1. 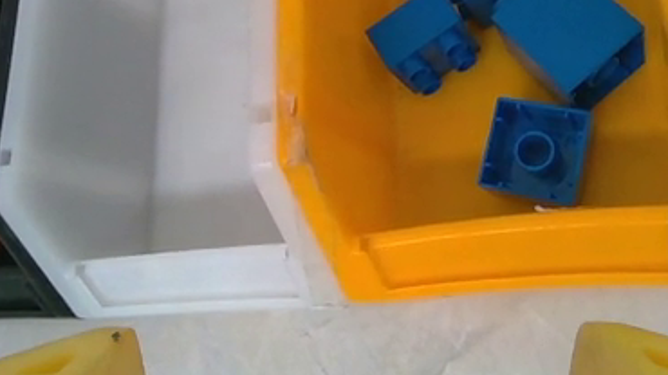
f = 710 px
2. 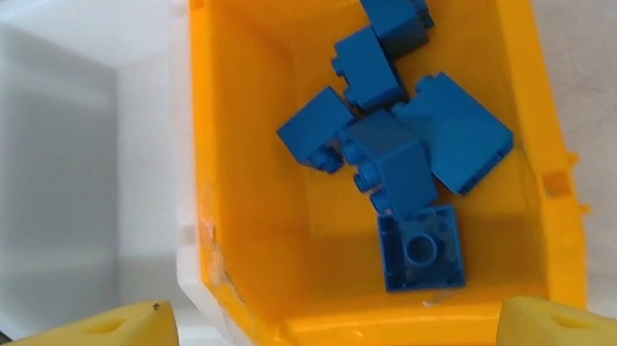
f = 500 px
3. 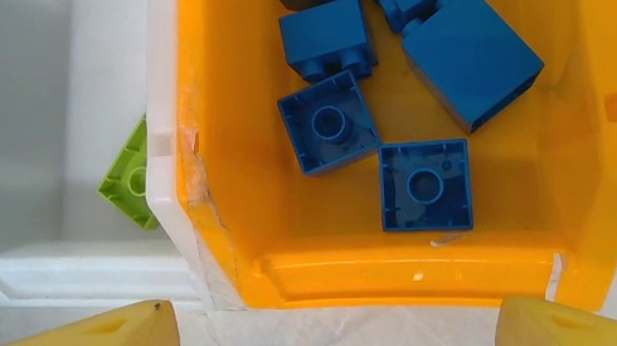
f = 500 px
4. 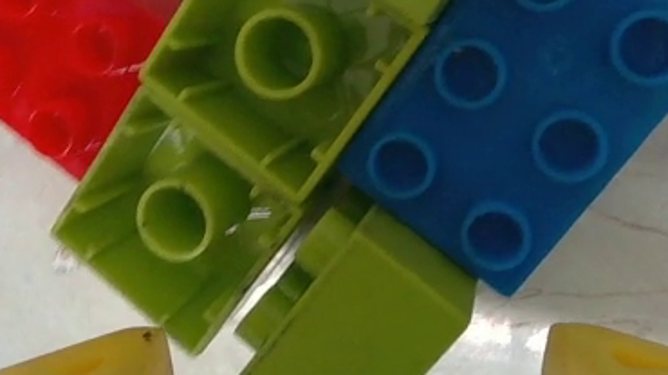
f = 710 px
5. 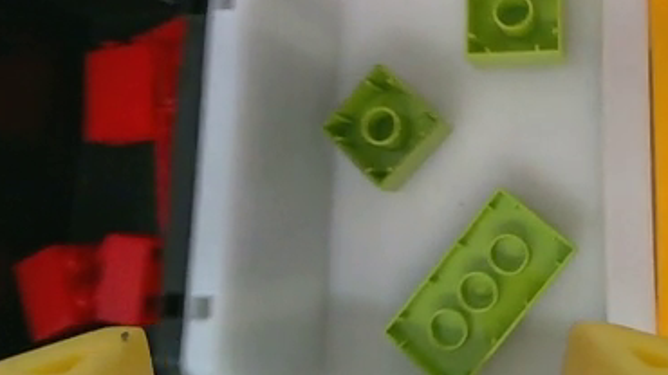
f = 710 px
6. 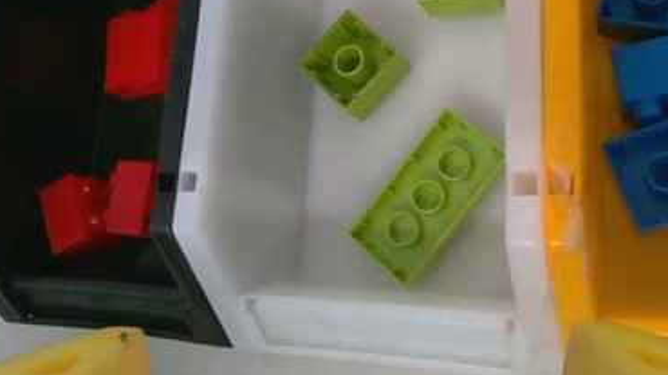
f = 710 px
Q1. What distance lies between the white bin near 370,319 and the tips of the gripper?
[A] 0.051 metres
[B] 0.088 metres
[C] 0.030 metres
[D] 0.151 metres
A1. D

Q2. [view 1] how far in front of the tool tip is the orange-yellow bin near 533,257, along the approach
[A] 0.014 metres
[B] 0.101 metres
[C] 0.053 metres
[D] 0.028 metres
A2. B

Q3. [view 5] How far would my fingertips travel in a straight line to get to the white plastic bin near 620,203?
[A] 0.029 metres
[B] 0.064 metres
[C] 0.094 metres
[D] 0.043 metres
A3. C

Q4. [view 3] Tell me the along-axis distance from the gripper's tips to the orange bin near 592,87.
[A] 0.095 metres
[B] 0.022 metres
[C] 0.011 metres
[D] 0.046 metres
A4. D

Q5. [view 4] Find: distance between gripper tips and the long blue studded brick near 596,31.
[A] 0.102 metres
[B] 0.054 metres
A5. B

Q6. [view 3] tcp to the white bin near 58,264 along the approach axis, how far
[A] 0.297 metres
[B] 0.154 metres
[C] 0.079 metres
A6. C

